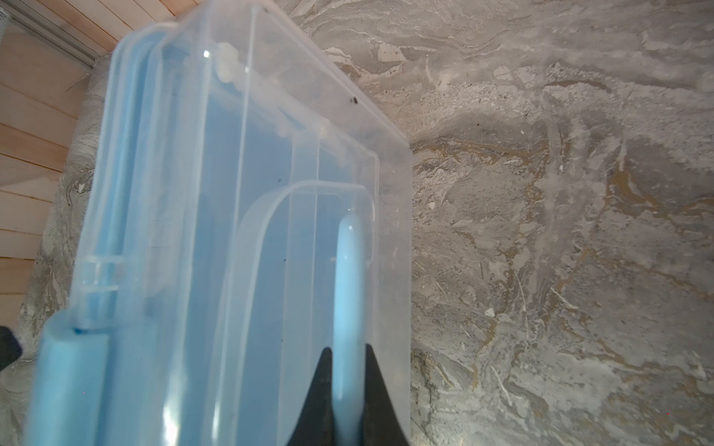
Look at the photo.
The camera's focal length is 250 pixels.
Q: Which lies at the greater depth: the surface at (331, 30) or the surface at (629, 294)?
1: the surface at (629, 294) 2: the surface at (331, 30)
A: 2
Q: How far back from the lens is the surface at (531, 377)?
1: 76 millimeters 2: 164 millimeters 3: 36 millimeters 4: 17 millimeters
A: 2
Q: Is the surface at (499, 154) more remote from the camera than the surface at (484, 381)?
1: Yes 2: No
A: 1
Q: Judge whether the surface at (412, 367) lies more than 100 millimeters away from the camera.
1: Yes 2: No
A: 1
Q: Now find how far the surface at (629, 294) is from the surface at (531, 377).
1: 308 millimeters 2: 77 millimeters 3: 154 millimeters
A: 2
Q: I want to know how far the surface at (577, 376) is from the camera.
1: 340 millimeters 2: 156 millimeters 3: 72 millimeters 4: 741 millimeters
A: 2
